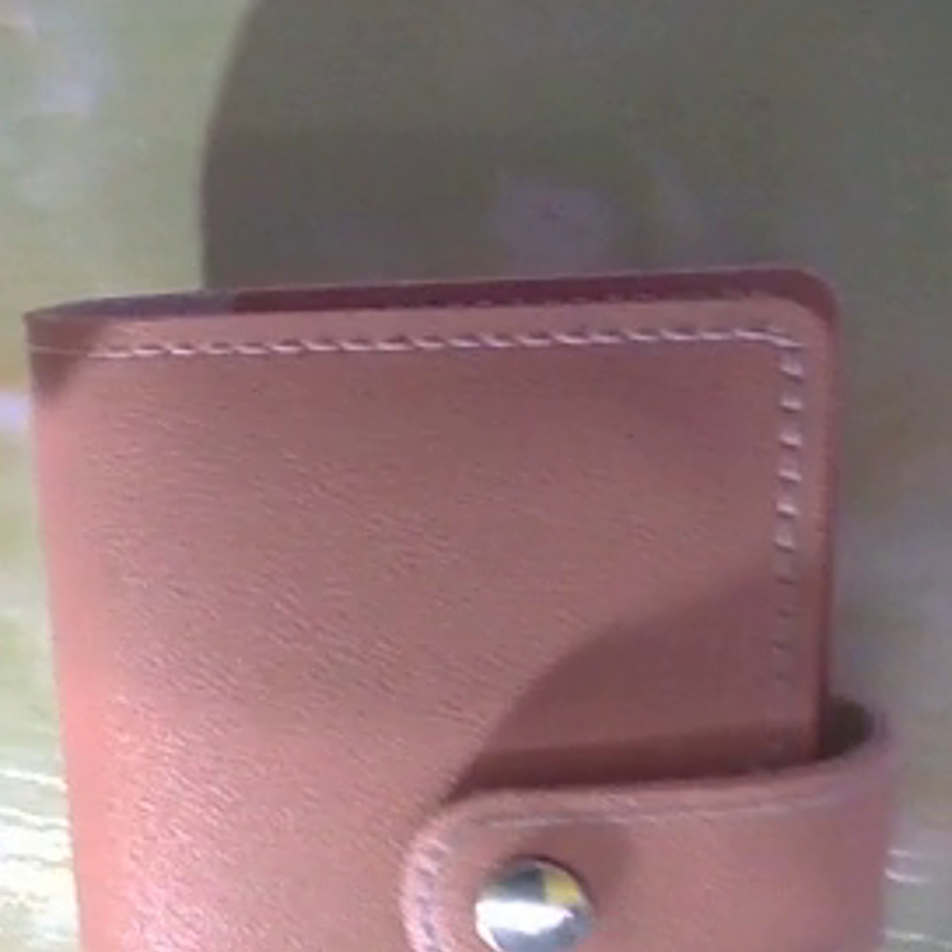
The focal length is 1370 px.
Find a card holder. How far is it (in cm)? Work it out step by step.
Location: (453, 726)
Endpoints: (79, 848), (888, 769)
Size in the image = √((888 - 79)² + (848 - 769)²) = 813 px
Physical size ≈ 7.6 cm
Depth = focal length · physical size / size in the image = 1370 · 7.6 / 813 = 12.8 cm
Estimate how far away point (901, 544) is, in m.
0.133
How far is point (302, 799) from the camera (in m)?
0.124
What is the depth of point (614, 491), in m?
0.117
